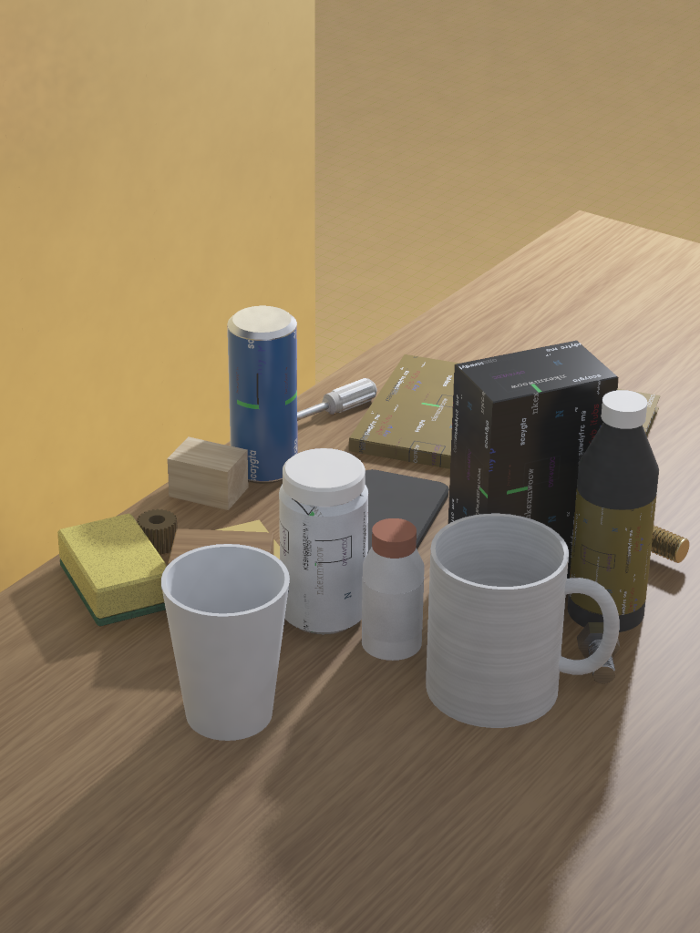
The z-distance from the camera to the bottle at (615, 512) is 4.5 feet.
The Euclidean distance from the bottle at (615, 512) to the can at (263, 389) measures 1.0 feet.
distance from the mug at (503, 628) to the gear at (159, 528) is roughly 1.0 feet
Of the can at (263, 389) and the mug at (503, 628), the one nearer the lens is the mug.
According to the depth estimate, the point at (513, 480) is 4.5 feet from the camera.
